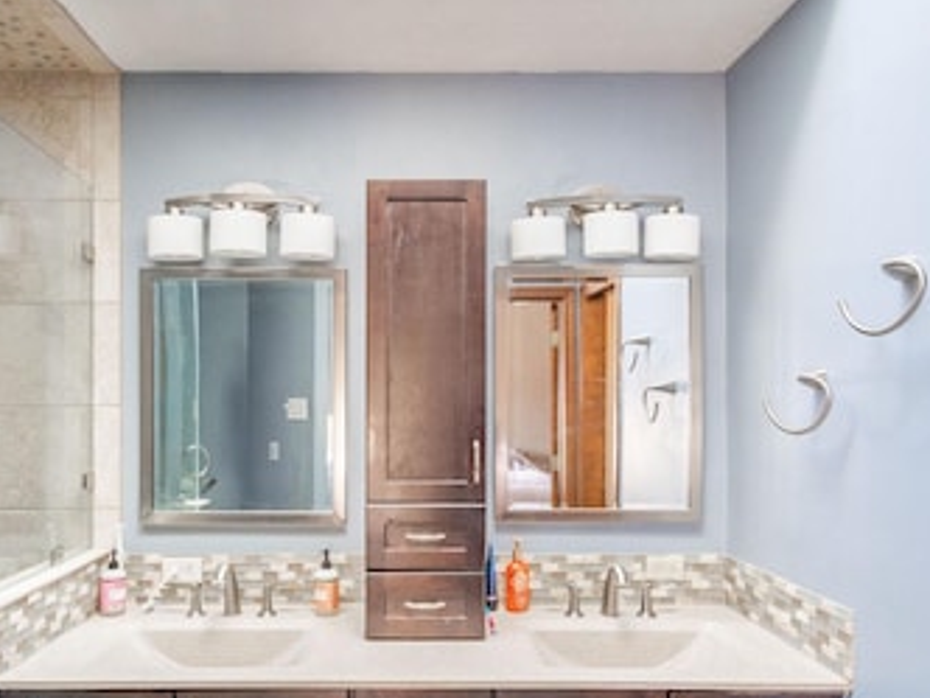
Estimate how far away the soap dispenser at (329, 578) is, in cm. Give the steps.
Endpoints: (327, 548), (326, 616)
True span ≈ 18.7 cm
Span in pixels = sqrt((327 - 326)^2 + (616 - 548)^2) = 68 px
Focal length ≈ 780 px
Depth = focal length * true span / span in pixels = 780 * 18.7 / 68 = 214.5 cm
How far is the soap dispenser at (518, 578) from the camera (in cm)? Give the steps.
Endpoints: (516, 541), (516, 615)
True span ≈ 20.5 cm
Span in pixels = 615 - 541 = 74 px
Depth = focal length * true span / span in pixels = 780 * 20.5 / 74 = 216.1 cm
